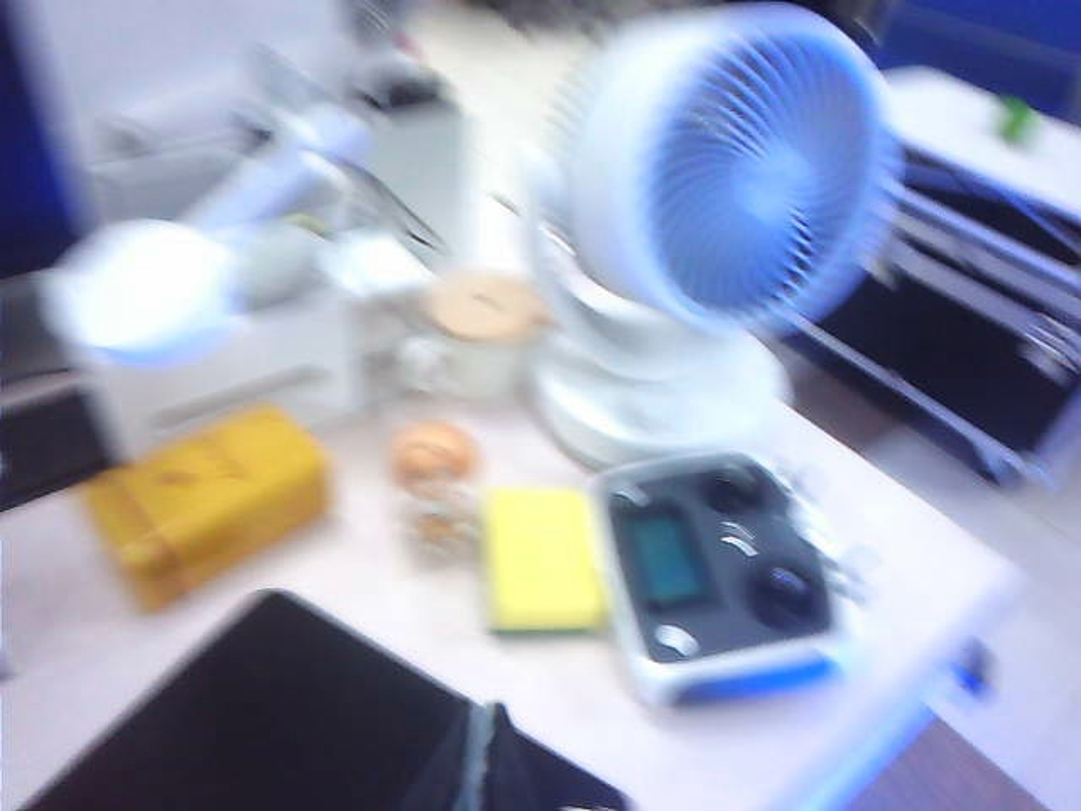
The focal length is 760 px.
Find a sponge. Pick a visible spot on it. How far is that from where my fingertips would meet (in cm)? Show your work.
Where the fingertips would meet: pixel (480, 715), depth ≈ 9.5 cm
Sponge: pixel (543, 560), depth ≈ 49.7 cm
Forward = object depth - fingertip depth = 49.7 - 9.5 = 40.2 cm
Right of the fingertips ≈ 0.1 cm
Down from the fingertips ≈ 6.1 cm
Distance = sqrt(forward^2 + right^2 + down^2) = sqrt(40.2^2 + 0.1^2 + 6.1^2) = 40.7 cm
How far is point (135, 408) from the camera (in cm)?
51.2
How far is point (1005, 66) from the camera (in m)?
2.040
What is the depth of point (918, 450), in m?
1.853
